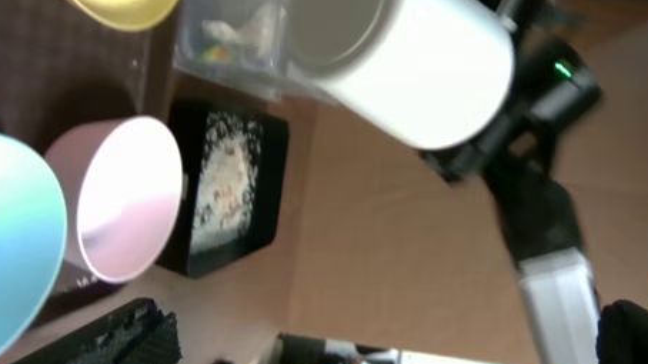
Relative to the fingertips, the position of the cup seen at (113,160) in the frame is higher.
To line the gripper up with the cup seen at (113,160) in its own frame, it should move 204 mm to the left and 84 mm down.
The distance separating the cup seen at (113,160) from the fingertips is 335 mm.
